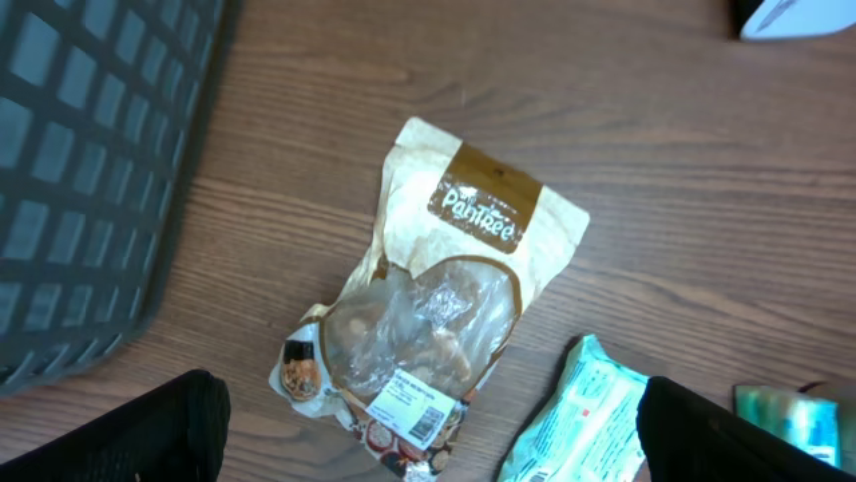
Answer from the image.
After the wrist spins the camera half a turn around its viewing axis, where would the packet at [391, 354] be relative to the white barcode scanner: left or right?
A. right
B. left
A
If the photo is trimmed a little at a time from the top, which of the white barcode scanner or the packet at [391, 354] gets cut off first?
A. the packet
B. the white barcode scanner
B
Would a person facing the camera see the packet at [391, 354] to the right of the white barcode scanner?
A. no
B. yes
B
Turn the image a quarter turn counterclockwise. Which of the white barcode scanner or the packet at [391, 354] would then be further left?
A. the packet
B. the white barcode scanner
B
